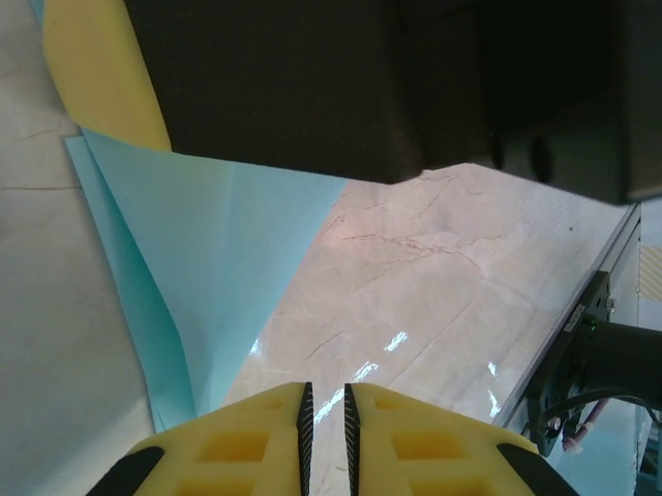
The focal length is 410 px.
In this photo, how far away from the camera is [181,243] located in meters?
0.10

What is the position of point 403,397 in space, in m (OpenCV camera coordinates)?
(0.016, 0.029, 0.080)

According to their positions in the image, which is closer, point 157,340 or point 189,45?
point 189,45

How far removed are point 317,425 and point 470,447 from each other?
0.09m

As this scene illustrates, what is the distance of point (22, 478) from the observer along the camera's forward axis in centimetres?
8.4

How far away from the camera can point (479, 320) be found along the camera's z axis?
0.23m

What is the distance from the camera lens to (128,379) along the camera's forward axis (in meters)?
0.10

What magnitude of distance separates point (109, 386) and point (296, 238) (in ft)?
0.21

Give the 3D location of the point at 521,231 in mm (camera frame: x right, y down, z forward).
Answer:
(127, -11, 261)

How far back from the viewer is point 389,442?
0.210 ft

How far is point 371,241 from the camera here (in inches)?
6.15

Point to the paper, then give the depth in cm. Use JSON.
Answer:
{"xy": [208, 249], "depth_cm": 10.9}

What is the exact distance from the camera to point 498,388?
258 millimetres

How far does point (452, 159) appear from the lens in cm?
6.0

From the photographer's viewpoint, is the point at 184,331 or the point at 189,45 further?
the point at 184,331

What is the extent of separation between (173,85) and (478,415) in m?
0.25

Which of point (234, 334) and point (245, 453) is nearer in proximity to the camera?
point (245, 453)

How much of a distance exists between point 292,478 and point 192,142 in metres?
0.05
